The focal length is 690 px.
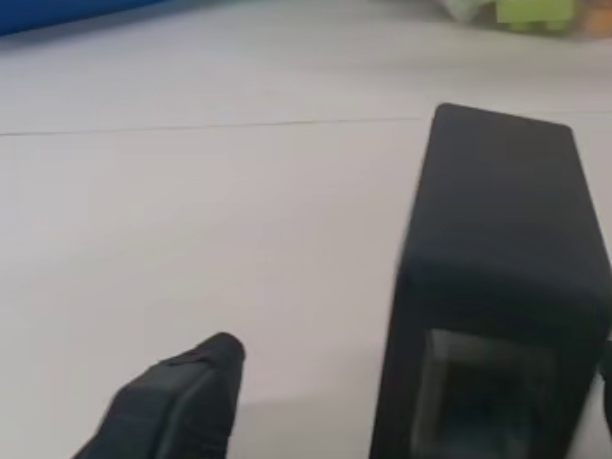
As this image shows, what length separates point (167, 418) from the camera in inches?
2.84

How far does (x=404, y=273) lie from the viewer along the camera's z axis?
0.067 meters

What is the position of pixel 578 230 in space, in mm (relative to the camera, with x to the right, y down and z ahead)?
(29, 0, 72)

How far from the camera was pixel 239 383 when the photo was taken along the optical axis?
88 millimetres

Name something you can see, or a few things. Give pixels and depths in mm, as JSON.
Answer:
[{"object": "small black box", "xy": [492, 388], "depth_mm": 68}]

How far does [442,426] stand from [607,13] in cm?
26.2

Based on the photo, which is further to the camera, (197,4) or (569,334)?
(197,4)

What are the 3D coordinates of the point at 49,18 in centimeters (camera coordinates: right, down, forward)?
(-10.7, -8.8, 30.7)

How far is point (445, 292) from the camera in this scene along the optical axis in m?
0.065

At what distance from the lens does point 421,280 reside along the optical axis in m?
0.066

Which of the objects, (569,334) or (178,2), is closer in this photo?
(569,334)

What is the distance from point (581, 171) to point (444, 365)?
1.41 inches

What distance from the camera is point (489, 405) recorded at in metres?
0.069

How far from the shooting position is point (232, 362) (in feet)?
0.290

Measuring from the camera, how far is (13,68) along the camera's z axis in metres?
0.269

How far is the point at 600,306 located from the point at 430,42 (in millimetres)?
244
